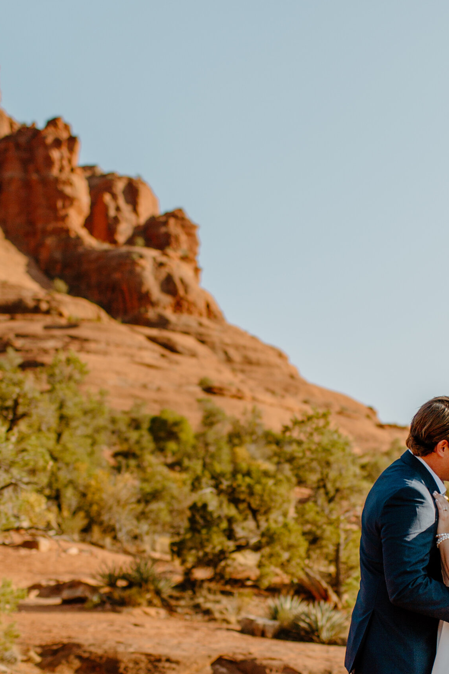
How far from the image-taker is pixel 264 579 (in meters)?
17.7

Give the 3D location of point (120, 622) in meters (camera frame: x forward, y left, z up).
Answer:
(14.35, 1.64, -4.50)

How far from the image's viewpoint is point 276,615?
569 inches

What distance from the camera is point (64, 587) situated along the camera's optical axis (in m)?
17.4

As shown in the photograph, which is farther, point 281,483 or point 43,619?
point 281,483

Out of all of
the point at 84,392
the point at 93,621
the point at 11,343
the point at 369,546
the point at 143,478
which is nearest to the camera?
the point at 369,546

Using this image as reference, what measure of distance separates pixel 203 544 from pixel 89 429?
783 inches

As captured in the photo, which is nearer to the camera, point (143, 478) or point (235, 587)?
point (235, 587)

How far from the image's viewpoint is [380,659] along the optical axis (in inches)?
146

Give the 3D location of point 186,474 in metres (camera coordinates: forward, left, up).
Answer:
(25.20, 1.04, -3.79)

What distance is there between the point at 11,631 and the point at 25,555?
1110 cm

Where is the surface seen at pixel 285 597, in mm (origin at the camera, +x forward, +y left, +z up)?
(15176, -1020, -4357)

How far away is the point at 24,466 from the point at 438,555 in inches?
371

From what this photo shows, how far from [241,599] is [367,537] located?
13.7 metres

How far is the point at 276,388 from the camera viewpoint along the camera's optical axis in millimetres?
76234

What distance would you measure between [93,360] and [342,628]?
53949 millimetres

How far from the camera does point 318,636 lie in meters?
13.4

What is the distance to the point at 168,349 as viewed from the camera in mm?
75825

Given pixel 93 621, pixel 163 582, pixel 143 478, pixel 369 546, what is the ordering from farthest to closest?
pixel 143 478 > pixel 163 582 > pixel 93 621 > pixel 369 546

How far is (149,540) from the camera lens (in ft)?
80.2

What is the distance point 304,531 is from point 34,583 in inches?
225

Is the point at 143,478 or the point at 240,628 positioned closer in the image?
the point at 240,628

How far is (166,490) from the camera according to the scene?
24.7 meters
